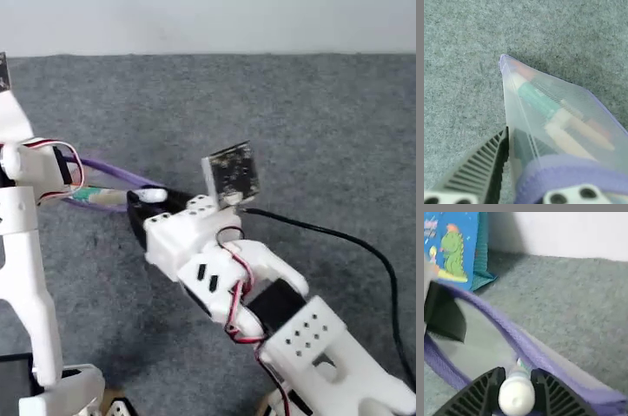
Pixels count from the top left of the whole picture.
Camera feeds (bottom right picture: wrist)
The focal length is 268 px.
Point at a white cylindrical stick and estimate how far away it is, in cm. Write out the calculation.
Position in the image: (517, 396)
Opposite edges: (504, 381), (535, 399)
Size in the image = √((535 - 504)² + (399 - 381)²) = 36 px
Actual size ≈ 1.5 cm
Depth = focal length × actual size / size in the image = 268 × 1.5 / 36 = 11.2 cm
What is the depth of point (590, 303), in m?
0.424
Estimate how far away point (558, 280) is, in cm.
49.6
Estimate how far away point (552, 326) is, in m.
0.412
